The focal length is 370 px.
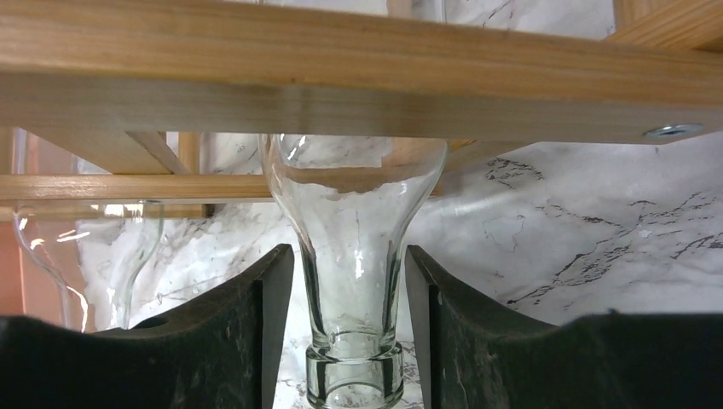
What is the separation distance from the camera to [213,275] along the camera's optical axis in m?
0.241

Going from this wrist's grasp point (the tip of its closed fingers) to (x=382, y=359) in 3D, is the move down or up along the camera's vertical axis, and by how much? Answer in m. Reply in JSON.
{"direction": "down", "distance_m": 0.027}

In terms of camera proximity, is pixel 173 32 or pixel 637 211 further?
pixel 637 211

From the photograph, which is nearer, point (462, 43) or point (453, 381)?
point (462, 43)

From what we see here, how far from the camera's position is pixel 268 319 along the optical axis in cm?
10.4

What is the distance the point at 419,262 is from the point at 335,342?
3.6 centimetres

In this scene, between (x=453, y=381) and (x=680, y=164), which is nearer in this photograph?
(x=453, y=381)

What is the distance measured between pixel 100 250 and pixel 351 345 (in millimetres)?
164

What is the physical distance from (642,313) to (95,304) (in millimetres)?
251

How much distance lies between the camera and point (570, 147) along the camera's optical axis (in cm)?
14.5

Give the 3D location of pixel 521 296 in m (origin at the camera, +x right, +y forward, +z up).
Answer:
(0.065, 0.151, -0.037)

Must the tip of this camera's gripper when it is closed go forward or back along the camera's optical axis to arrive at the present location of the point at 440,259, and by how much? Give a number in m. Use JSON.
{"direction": "forward", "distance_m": 0.019}

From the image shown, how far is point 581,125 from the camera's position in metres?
0.062

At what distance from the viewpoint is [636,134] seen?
6.8cm

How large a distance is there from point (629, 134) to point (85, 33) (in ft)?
0.272

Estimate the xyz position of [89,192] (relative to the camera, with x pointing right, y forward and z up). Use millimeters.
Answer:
(-93, 124, 5)

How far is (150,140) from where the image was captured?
0.099 metres

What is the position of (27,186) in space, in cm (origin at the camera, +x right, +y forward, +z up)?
(-10.9, 11.9, 0.7)

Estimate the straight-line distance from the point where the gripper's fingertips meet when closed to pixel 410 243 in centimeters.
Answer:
3.8

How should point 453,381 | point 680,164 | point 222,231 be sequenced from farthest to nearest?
point 222,231
point 680,164
point 453,381

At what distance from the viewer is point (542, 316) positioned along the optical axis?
0.146 meters

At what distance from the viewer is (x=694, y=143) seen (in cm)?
12.7

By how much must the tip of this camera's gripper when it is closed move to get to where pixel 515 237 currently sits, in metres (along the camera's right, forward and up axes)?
(0.068, 0.004, 0.006)

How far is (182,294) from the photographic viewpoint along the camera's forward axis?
0.840 ft

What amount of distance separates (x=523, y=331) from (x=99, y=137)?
3.80 inches

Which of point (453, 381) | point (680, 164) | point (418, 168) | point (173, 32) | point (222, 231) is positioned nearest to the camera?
point (173, 32)

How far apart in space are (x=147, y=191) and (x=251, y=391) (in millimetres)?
82
